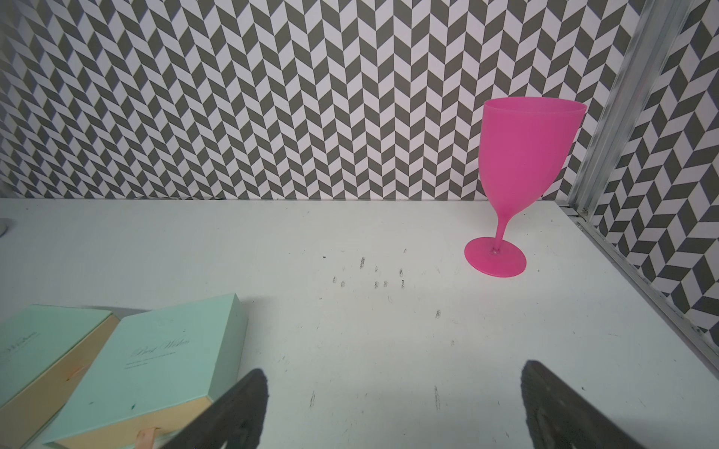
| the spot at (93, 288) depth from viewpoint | 329 mm |
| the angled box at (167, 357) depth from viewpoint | 217 mm |
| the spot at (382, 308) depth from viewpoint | 292 mm |
